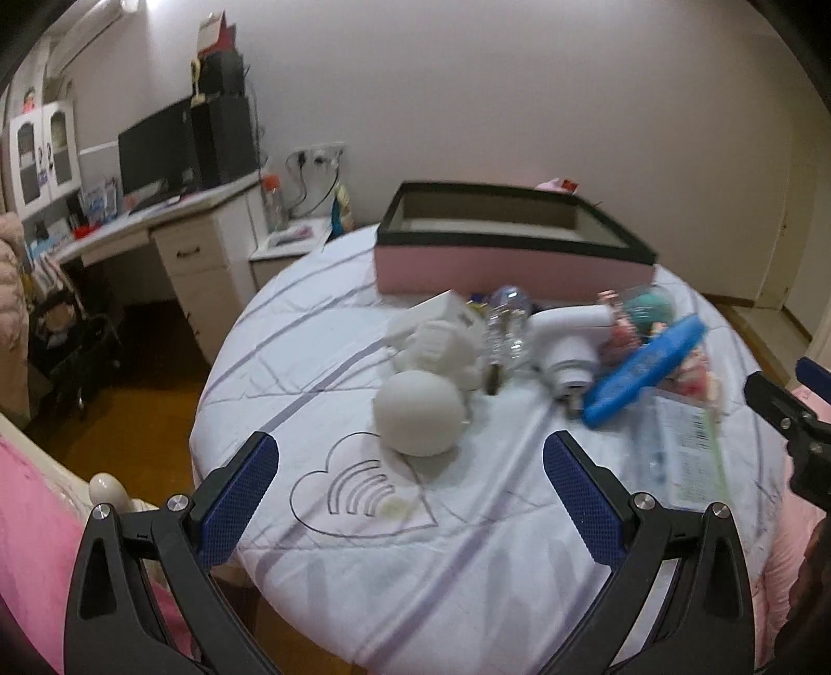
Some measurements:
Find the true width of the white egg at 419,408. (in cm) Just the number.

4.4

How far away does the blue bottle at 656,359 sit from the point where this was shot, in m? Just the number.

0.149

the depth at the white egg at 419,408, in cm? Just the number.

14.6

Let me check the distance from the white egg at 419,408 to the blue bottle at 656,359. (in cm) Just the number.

14.5

